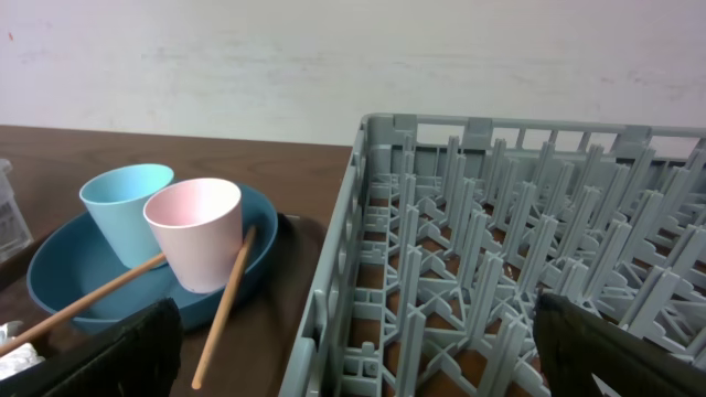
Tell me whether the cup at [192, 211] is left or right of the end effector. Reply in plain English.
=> From what I can see, left.
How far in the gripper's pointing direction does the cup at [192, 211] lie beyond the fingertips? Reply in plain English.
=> The cup at [192, 211] is 0.219 m ahead.
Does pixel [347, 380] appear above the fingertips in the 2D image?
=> No.
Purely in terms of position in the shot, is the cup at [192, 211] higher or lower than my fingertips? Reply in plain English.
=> The cup at [192, 211] is higher in the shot.
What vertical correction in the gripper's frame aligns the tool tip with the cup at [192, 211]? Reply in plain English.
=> Move the gripper 0.077 m down.
